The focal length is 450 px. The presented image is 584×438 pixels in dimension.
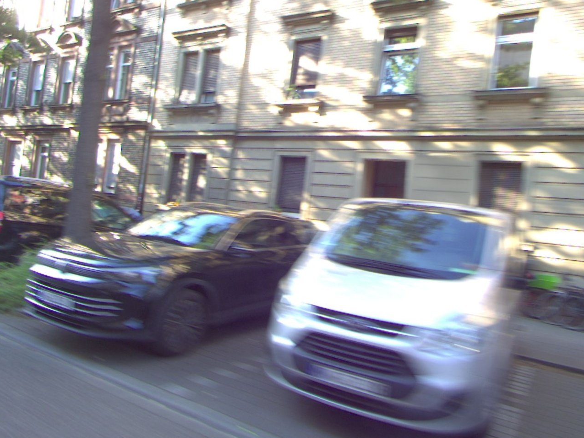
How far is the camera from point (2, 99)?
75.7ft

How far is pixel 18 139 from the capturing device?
21951 millimetres

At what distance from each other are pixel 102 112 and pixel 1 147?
1889 centimetres

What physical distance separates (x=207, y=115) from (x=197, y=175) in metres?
1.99

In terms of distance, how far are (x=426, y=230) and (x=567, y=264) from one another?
6211 millimetres

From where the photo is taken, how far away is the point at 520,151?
10175mm

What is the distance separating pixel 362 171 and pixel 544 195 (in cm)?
460

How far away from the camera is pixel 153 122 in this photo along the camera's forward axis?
16.9 m

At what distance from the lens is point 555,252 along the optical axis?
31.4 feet

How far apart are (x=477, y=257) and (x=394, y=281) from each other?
176 centimetres

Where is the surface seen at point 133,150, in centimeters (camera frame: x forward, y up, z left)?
(1727, 242, 581)

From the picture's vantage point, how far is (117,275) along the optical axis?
15.0 ft

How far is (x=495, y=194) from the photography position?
10.6 meters

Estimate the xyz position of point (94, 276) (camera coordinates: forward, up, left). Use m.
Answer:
(4.50, -0.54, 1.91)

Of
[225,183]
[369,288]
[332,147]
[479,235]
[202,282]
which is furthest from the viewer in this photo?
[225,183]

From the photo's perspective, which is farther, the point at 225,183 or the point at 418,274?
the point at 225,183

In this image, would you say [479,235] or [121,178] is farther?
[121,178]

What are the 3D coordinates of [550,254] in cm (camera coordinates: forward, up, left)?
(963, -77, -574)

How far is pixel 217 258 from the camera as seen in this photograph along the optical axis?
5.29 meters

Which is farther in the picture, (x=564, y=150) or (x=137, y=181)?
(x=137, y=181)

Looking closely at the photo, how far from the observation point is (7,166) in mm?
22526

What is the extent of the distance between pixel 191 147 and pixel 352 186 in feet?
20.5

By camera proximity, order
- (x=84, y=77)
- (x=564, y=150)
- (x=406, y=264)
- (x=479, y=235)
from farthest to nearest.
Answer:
1. (x=564, y=150)
2. (x=84, y=77)
3. (x=479, y=235)
4. (x=406, y=264)
